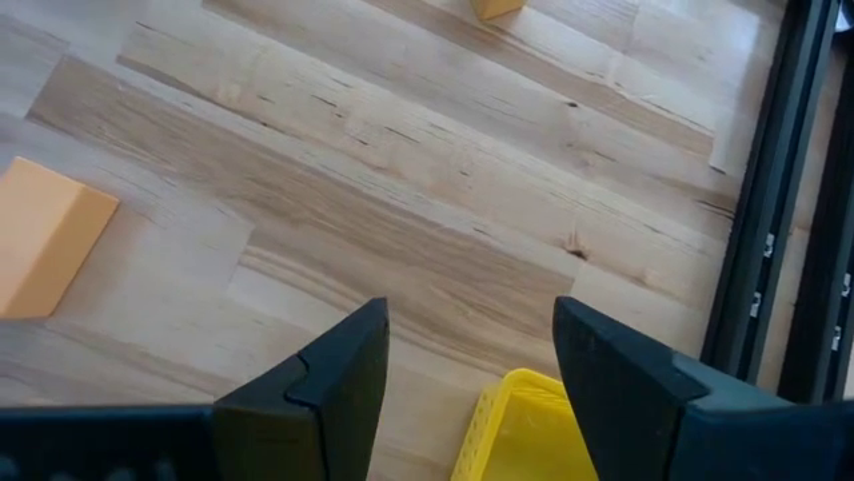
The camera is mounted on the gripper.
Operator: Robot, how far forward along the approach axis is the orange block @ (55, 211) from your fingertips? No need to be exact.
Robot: roughly 7cm
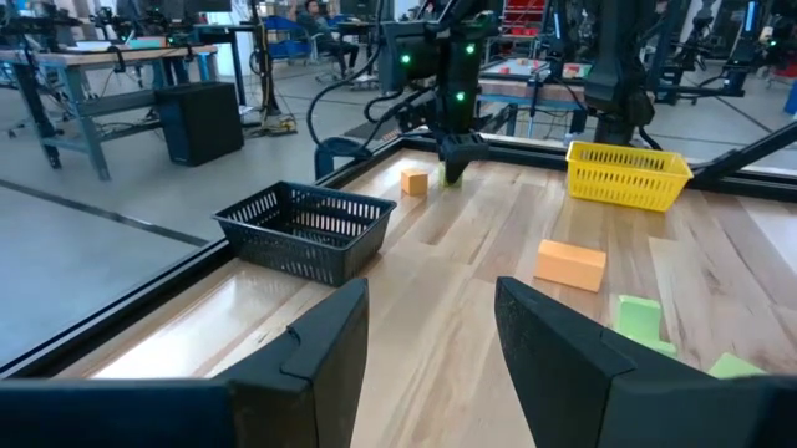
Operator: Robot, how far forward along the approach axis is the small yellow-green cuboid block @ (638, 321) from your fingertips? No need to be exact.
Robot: roughly 18cm
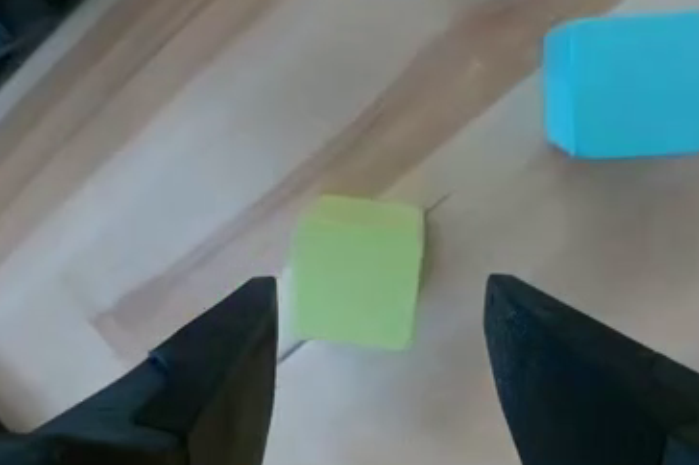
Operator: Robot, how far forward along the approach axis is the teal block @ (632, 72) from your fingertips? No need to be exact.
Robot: roughly 3cm
